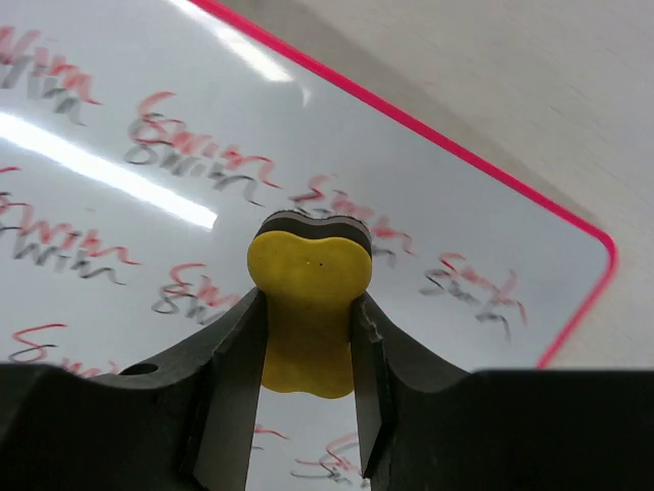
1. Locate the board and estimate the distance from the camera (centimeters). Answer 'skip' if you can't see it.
(x=460, y=194), 25.7 cm
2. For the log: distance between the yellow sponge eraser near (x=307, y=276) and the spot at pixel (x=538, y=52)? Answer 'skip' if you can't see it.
roughly 23.7 cm
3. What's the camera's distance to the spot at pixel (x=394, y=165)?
roughly 24.9 cm
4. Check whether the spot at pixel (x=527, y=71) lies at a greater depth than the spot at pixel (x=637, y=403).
yes
